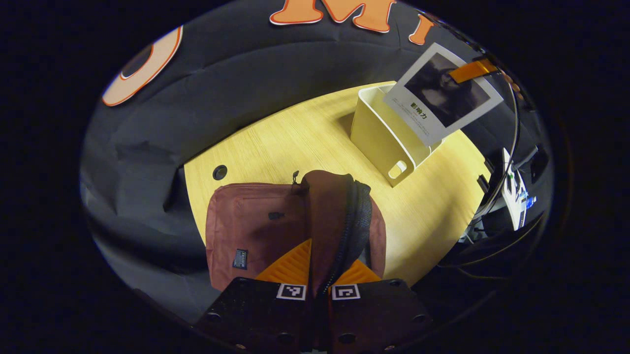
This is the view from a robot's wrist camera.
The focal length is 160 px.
The z-distance from the camera to the cream bookshelf at column 381, row 135 is 332 mm.
The actual distance between the cream bookshelf at column 381, row 135 and the maroon schoolbag at column 261, row 226 is close to 354 mm.
Comparing how far the point at column 364, row 206 and the point at column 394, row 151 are from the camera, the nearer is the point at column 364, row 206.
Of the two, the wooden table at column 305, row 137 and the maroon schoolbag at column 261, row 226, the one nearest the camera is the maroon schoolbag.
The Euclidean distance from the point at column 437, row 190 to the wooden table at column 305, row 137 measures 486 mm.
In this image, the depth of the point at column 338, row 281 is roughly 79 mm.
The point at column 294, row 293 is at a depth of 62 mm.
In this image, the depth of the point at column 266, row 239 is roughly 288 mm.
